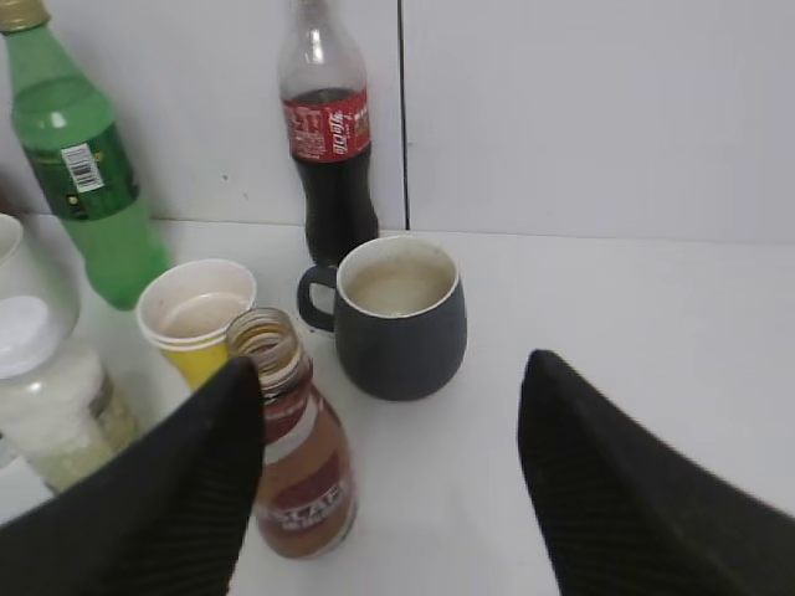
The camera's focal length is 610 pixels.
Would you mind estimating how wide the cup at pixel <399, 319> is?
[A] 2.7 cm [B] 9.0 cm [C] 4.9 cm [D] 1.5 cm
[B]
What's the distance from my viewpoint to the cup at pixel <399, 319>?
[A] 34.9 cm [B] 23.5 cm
[A]
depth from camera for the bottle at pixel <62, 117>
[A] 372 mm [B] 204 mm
[A]
